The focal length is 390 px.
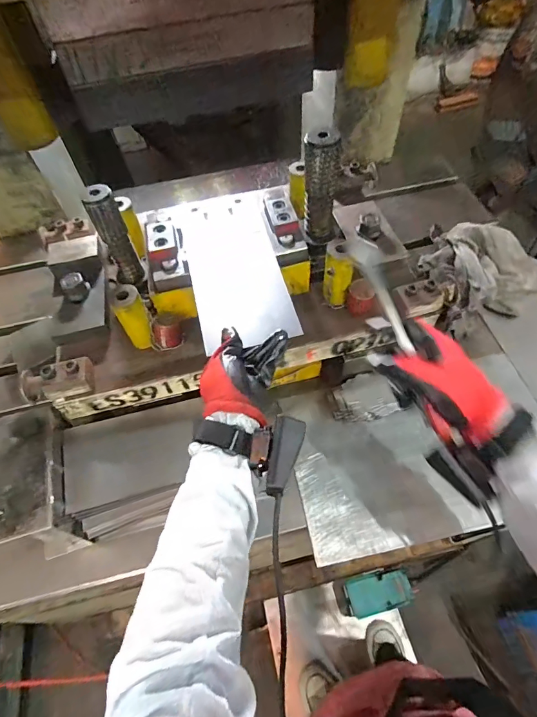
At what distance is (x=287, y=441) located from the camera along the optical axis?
366mm

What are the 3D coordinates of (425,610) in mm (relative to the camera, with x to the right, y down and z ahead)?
(534, 857, 1325)

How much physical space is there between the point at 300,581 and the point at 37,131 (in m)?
1.270

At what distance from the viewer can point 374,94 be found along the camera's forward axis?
0.876 metres

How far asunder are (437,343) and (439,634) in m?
1.353

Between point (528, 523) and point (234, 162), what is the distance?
2.162 meters

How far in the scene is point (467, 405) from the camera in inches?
14.44

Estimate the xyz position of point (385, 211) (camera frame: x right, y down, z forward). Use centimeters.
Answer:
(29.6, -37.1, 98.7)

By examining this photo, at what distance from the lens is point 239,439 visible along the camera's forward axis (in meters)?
0.364

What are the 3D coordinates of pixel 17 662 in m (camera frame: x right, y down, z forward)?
(-0.816, 0.987, 1.264)

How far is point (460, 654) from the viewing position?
125.0 centimetres

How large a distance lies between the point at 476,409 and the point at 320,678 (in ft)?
3.665

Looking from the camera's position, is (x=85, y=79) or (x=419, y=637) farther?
(x=419, y=637)

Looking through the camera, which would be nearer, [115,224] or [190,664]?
[190,664]

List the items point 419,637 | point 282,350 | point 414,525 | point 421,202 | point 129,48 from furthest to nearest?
point 419,637, point 421,202, point 414,525, point 282,350, point 129,48

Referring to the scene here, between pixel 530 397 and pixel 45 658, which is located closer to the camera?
pixel 530 397

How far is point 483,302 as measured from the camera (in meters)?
0.722

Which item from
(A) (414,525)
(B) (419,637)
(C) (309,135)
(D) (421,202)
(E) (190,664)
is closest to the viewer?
(E) (190,664)

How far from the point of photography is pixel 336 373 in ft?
2.116

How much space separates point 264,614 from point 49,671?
0.805 m

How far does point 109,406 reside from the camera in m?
0.576

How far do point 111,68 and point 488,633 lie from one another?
1678mm

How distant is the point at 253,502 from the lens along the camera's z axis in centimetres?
35.0
